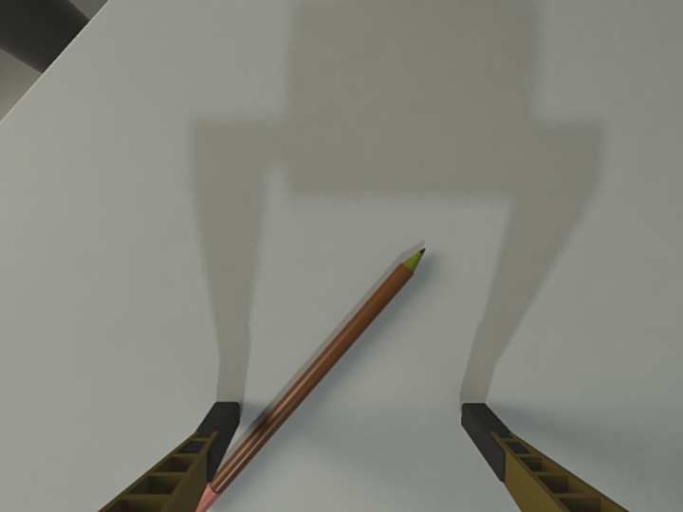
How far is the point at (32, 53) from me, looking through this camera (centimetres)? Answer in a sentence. I'd estimate 41 cm.
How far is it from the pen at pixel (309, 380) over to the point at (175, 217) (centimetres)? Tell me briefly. approx 8 cm
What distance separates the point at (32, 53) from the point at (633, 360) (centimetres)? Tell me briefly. About 58 cm.
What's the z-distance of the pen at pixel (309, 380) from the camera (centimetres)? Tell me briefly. Roughly 15 cm.
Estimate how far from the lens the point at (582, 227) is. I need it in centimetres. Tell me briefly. Roughly 16 cm from the viewpoint.
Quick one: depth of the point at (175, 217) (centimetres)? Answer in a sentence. The point at (175, 217) sits about 15 cm away.
